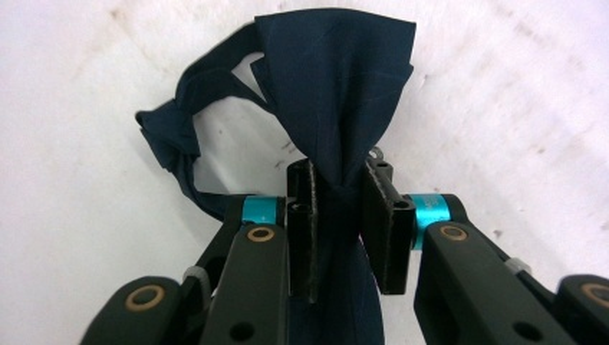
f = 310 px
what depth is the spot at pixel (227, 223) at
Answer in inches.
roughly 3.2 in
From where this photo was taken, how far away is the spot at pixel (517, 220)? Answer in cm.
roughly 11.6 cm
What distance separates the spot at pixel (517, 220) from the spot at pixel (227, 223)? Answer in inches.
roughly 4.1 in
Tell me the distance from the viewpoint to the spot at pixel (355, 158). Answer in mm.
roughly 94 mm
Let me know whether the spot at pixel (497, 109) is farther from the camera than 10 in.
nope
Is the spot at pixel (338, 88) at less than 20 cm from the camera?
yep
